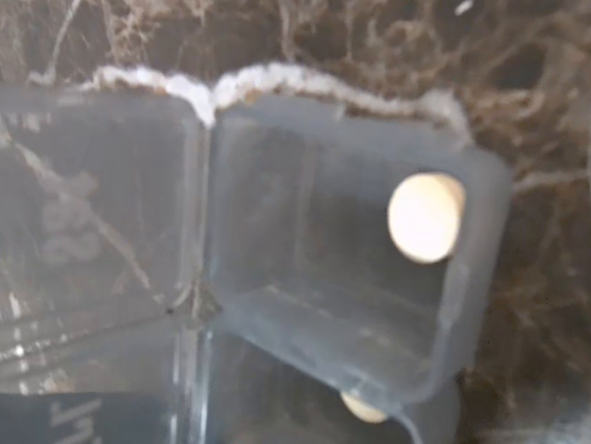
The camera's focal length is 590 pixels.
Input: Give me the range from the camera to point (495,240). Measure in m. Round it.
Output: 0.08 m
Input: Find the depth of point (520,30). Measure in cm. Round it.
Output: 8 cm
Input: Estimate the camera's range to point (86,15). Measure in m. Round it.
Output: 0.15 m
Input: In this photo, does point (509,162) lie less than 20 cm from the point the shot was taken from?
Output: yes
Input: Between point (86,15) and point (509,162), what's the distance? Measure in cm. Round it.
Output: 11 cm
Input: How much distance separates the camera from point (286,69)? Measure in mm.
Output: 106 mm
